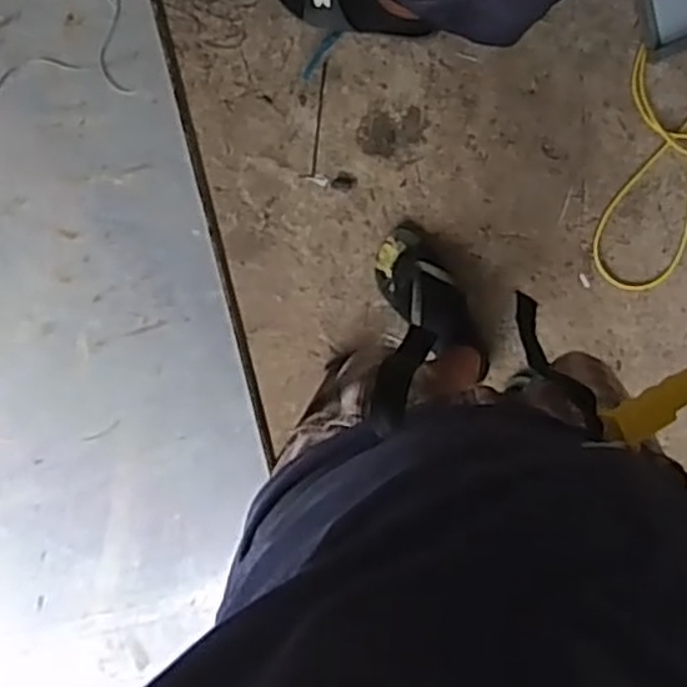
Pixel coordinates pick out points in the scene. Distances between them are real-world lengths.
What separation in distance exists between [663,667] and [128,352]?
1.473 feet

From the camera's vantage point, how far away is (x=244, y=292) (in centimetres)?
140.3

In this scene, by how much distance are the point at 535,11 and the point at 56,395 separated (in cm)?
47.1

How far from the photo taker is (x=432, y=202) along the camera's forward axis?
4.383ft

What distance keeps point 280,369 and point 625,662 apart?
1.136 m

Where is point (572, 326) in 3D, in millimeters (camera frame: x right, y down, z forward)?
(398, -29, 1363)

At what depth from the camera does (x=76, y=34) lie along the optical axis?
1.978ft

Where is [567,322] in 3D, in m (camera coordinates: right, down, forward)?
(0.390, -0.036, 1.364)

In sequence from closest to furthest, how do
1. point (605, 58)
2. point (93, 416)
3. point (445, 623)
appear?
point (445, 623) < point (93, 416) < point (605, 58)

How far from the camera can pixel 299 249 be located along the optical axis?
1384 millimetres

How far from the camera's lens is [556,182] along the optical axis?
4.326 ft

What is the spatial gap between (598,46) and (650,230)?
32.7 centimetres

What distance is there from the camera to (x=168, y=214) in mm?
621

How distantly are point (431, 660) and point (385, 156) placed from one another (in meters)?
1.112

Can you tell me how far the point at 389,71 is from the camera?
1310mm

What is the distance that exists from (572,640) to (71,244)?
0.462 metres

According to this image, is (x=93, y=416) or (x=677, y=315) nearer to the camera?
(x=93, y=416)

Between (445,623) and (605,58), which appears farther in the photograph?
(605,58)

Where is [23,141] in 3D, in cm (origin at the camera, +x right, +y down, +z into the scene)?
(-22.9, -15.1, 62.2)

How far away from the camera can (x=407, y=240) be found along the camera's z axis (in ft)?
4.428

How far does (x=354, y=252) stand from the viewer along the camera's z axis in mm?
1374

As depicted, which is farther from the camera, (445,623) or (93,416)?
(93,416)

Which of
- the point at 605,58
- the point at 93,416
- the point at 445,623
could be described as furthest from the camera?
the point at 605,58
